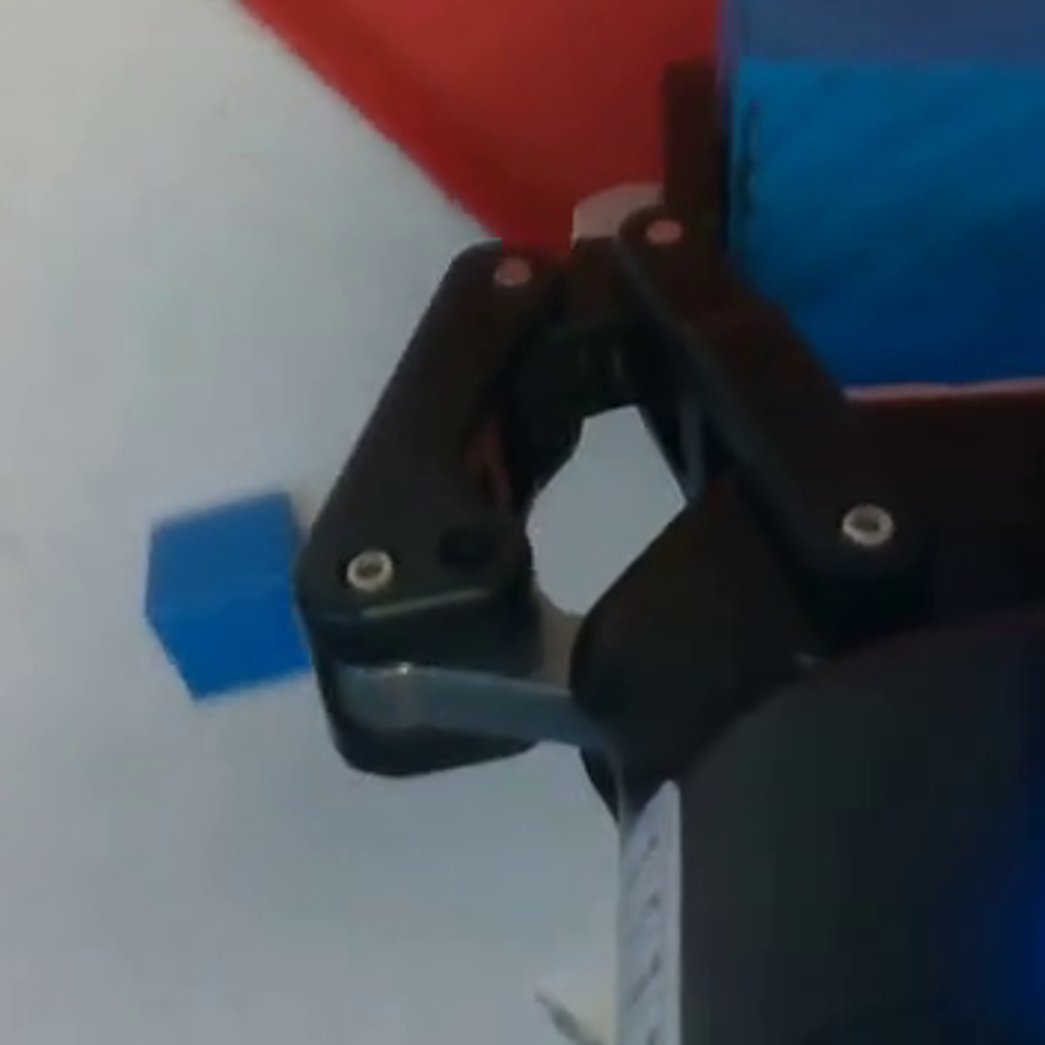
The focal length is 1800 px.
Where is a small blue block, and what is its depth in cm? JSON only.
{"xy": [218, 601], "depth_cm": 37.7}
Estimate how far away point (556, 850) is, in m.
0.491
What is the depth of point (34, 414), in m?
0.379
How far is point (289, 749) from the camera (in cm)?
45.1
